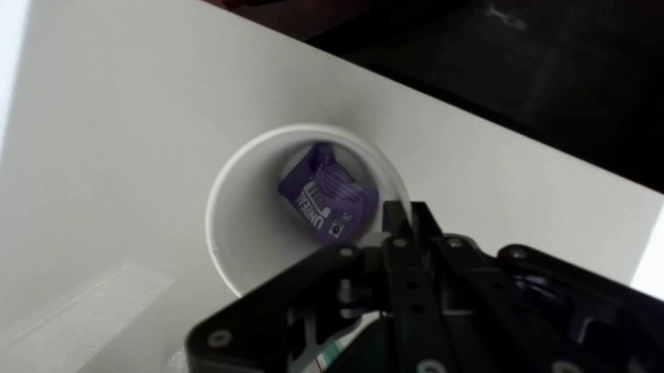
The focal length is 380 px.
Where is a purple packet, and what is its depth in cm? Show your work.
Pixel: (332, 196)
Endpoints: (306, 222), (350, 175)
Size in pixels = √((350 − 306)² + (222 − 175)²) = 64 px
Actual size ≈ 4.0 cm
Distance = focal length × actual size / size in pixels = 380 × 4.0 / 64 = 23.8 cm
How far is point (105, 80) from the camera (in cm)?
27.7
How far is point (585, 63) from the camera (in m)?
1.11
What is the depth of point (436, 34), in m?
1.10
